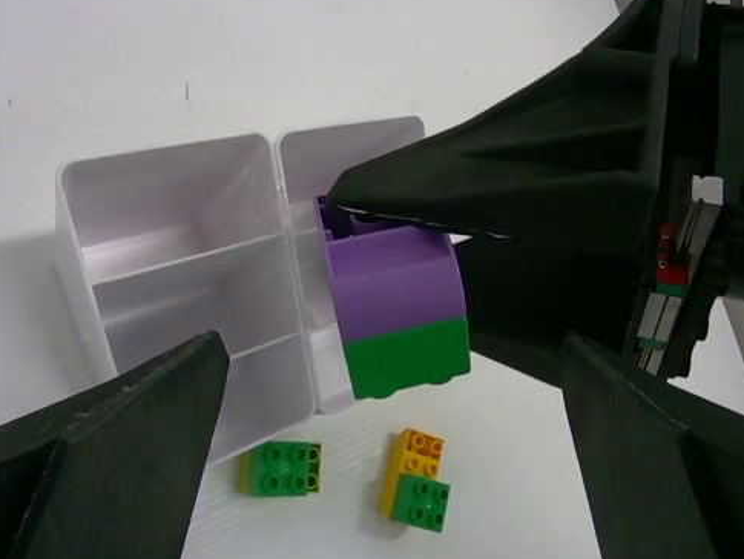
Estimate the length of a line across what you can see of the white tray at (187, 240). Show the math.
Actual span ≈ 16.1 cm
Edges: (233, 136), (267, 439)
Apparent span = √((267 - 233)² + (439 - 136)²) = 305 px
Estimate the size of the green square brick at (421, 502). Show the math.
Actual span ≈ 3.6 cm
Edges: (395, 496), (446, 508)
Apparent span = √((446 - 395)² + (508 - 496)²) = 52 px
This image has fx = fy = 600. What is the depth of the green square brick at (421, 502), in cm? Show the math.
Distance = focal length · actual span / apparent span = 600 · 3.6 / 52 = 41.5 cm
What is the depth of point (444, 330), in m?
0.150
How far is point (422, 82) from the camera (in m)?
0.536
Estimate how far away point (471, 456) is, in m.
0.470
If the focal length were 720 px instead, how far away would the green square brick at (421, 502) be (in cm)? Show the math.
Distance = focal length · actual span / apparent span = 720 · 3.6 / 52 = 49.8 cm
